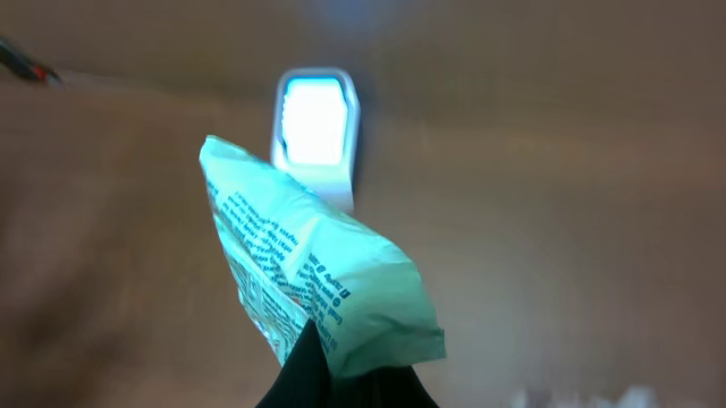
Prompt: What's the depth of the mint-green packet located at 312,266 in this frame?
Response: Depth: 8.5 centimeters.

Prompt: What's the depth of point 108,239 in this frame?
Response: Depth: 46.7 centimeters.

Prompt: What's the depth of the scanner located at 315,129 in this frame?
Response: Depth: 39.4 centimeters.

Prompt: What's the depth of point 441,105 in this frame?
Response: Depth: 46.0 centimeters.

Prompt: What's the depth of point 197,49 in this frame?
Response: Depth: 50.7 centimeters.

Prompt: What's the depth of point 344,391 in this frame?
Response: Depth: 7.3 centimeters.

Prompt: What's the distance from my viewpoint to point 141,305?
Response: Depth: 42.2 centimeters.

